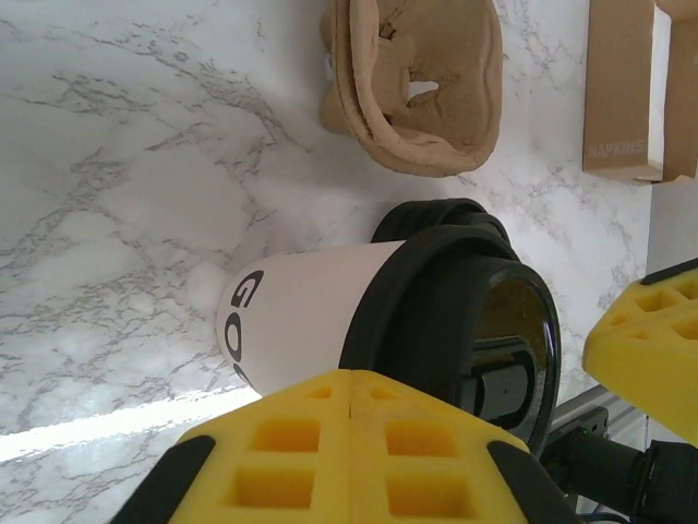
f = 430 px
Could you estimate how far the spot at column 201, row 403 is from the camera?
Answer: 18.8 cm or so.
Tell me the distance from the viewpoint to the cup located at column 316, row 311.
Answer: That's 12.5 cm.
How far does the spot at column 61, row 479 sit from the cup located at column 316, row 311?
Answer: Around 12.0 cm, point to point.
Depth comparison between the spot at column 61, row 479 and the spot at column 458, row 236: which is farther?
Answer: The spot at column 61, row 479 is the more distant one.
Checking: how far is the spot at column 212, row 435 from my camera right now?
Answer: Depth: 6.5 cm.
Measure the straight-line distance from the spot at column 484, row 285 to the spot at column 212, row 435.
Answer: 7.2 cm
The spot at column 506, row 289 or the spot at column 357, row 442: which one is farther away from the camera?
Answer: It would be the spot at column 506, row 289.
